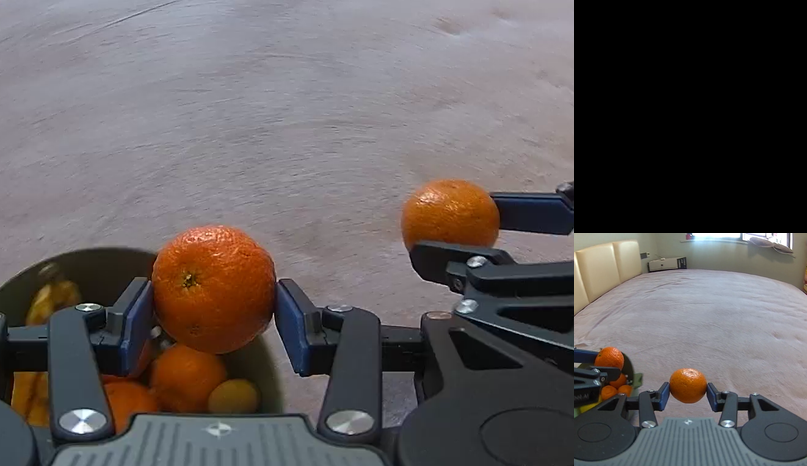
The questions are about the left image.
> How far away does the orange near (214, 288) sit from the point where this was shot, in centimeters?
~14.1 centimeters.
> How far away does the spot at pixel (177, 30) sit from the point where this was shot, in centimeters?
~51.9 centimeters.
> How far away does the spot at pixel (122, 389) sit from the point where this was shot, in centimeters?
~25.3 centimeters.
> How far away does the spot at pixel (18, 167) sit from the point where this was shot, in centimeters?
~39.4 centimeters.
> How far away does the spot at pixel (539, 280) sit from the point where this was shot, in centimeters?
~12.9 centimeters.
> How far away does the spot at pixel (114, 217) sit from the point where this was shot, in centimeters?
~36.1 centimeters.
